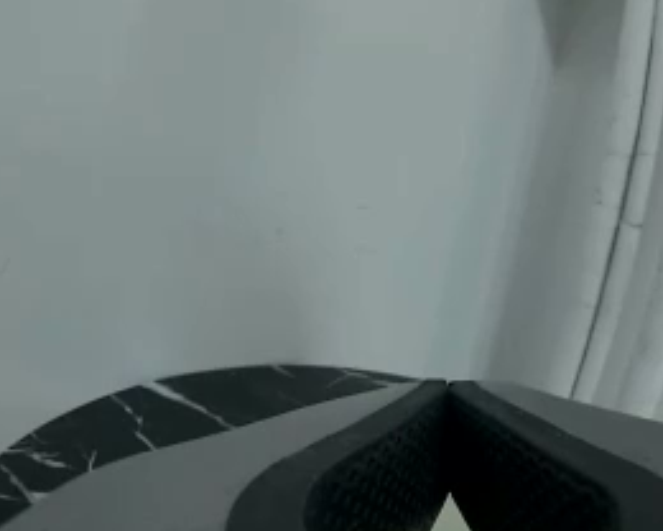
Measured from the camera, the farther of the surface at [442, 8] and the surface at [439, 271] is the surface at [439, 271].
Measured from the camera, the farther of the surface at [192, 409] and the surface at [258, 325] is the surface at [258, 325].
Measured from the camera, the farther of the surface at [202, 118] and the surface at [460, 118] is the surface at [460, 118].
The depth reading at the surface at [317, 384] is 0.62 m.
